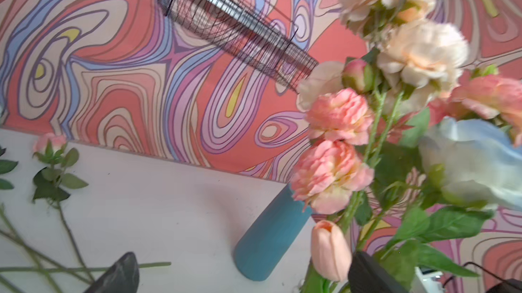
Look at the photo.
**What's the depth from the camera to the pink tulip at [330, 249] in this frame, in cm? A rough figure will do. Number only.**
19

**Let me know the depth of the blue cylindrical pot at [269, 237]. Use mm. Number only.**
502

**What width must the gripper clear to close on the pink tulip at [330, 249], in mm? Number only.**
33

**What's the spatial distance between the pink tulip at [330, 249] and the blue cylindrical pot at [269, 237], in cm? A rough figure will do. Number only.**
33

